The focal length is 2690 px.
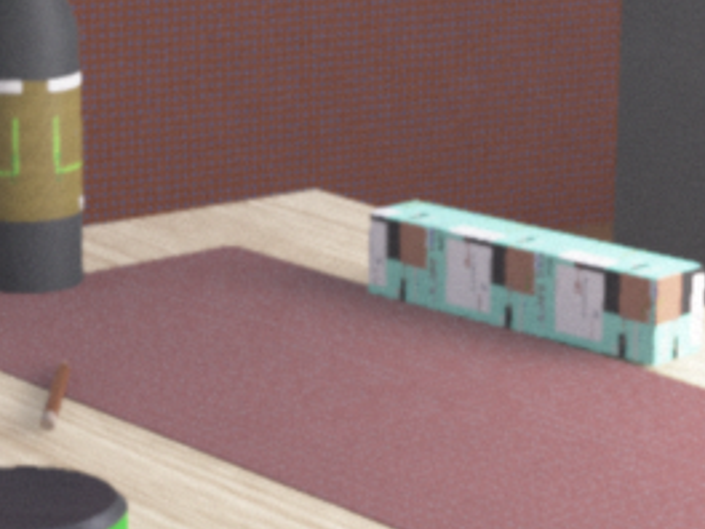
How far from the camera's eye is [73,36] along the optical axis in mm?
1425

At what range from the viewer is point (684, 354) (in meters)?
1.332

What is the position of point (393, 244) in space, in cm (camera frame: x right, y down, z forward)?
(2.2, -1.1, 142.8)

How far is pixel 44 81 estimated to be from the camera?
4.639 ft

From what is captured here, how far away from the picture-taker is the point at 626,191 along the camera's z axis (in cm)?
186.3

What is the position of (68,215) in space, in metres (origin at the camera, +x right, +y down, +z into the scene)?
(-0.152, -0.026, 1.441)

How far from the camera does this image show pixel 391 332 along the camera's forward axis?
137.2cm

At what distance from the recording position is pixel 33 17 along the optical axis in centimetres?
140.8

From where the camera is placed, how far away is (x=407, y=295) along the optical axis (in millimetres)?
1427

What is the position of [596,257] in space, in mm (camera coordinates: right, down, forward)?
(122, -3, 1344)

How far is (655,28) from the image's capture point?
181.7 cm

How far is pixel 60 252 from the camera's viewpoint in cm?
144.1
